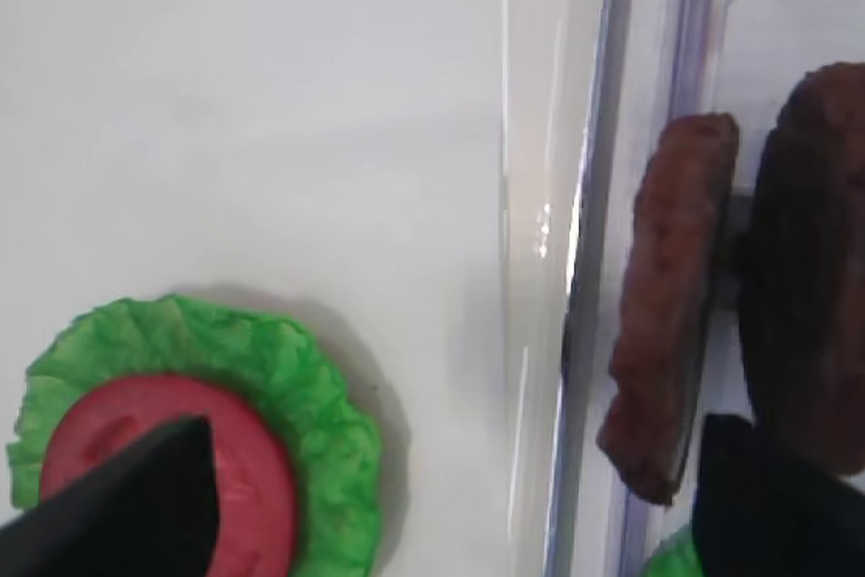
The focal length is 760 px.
Q: Moving straight from the camera at a steady speed, which of the tomato slice at (246,574) or the meat patty at (686,185) would be reached later?
A: The tomato slice
Q: Sorting items by how far they are from the camera, closest first, does the meat patty at (686,185) come after the tomato slice at (246,574)?
A: No
Q: Seen from the camera, does reaching the meat patty at (686,185) from its left put the hand between the tomato slice at (246,574) and the meat patty at (686,185)?
A: Yes
Q: If a hook dragged the meat patty at (686,185) horizontally until it reached the nearer side edge of the picture, would it move right or left?
A: Right
